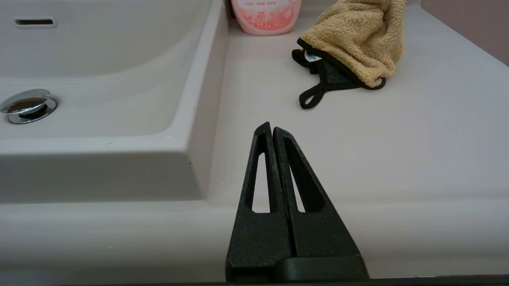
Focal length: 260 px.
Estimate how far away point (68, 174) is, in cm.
18.4
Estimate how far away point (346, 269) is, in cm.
6.3
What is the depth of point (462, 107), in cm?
28.5
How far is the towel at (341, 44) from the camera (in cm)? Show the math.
Physical size ≈ 12.2 cm
Edge pixels: (299, 44), (403, 44)
Size in the image = 403 − 299 = 104 px
Depth = focal length × physical size / size in the image = 260 × 12.2 / 104 = 30.5 cm
